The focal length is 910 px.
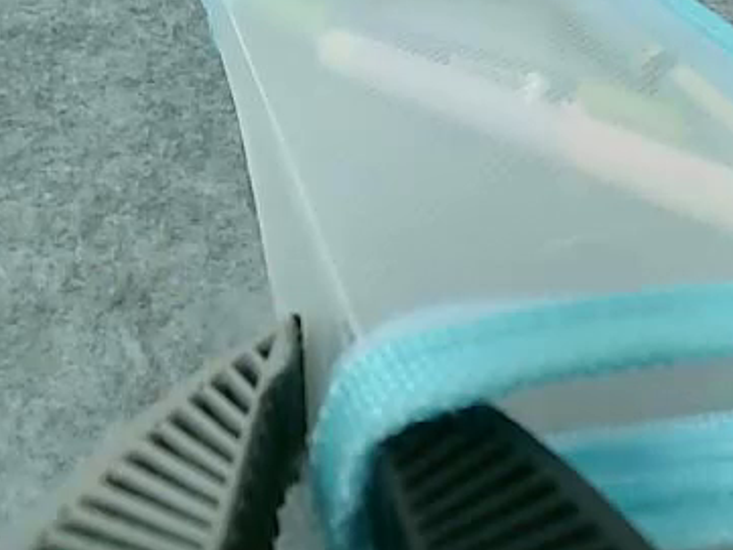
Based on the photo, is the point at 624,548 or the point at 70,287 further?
the point at 70,287

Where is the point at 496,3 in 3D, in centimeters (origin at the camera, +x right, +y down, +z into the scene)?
(3.5, -7.4, 24.2)

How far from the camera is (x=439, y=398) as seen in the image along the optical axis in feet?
0.340

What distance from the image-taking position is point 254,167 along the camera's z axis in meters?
0.235

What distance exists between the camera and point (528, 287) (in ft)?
0.623

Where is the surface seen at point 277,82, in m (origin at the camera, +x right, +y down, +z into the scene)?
(-0.022, -0.048, 0.226)

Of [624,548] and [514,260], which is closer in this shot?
[624,548]

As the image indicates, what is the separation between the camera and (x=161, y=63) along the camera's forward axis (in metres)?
0.265

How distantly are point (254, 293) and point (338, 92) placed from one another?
0.174 ft

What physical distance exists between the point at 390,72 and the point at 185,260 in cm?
6.9

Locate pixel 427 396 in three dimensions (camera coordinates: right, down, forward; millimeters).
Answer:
(7, 14, 103)

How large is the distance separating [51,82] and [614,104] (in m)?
0.157

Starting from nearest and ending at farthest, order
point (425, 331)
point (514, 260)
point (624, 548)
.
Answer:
point (624, 548) → point (425, 331) → point (514, 260)

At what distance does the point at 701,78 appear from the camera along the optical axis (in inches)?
8.79

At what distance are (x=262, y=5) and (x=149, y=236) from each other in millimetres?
71

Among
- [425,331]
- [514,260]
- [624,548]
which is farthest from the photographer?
[514,260]

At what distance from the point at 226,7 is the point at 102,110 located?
0.046 m

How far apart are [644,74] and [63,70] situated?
16.2 cm

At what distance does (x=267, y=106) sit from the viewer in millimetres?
223

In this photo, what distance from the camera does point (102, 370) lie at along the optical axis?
21.6cm

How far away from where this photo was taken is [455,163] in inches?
8.07

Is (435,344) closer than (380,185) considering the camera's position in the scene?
Yes

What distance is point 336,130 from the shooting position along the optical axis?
213 mm
